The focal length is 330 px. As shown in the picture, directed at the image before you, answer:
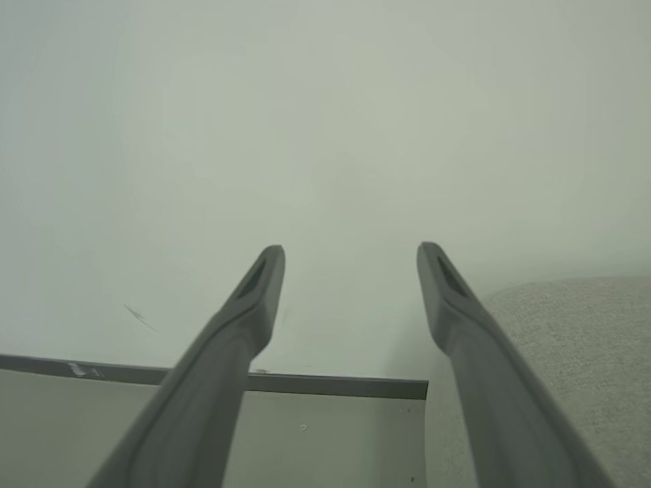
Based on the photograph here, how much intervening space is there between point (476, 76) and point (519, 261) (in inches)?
8.60

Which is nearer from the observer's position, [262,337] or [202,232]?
[262,337]

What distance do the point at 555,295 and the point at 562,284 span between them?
0.027m

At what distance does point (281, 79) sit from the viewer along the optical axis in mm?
324

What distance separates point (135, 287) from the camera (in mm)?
511

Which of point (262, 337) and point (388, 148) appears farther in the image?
point (388, 148)

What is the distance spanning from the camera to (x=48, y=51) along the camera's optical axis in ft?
1.123

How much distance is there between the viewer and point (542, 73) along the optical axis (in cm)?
28.5

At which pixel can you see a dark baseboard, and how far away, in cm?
(306, 385), 57.8 cm

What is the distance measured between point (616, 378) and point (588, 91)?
0.245m

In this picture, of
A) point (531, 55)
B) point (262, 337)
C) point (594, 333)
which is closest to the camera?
point (262, 337)

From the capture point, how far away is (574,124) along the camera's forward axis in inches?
11.88

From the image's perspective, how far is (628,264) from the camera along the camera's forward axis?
0.369m

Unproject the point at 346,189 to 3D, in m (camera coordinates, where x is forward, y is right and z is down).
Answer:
(0.375, 0.024, -0.061)

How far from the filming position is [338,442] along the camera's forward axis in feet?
1.685

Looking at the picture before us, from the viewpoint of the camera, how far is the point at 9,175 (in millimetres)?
434

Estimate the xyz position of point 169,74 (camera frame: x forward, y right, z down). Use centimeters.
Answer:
(33.7, -15.7, -17.1)

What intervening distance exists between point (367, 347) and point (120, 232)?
38.8 centimetres
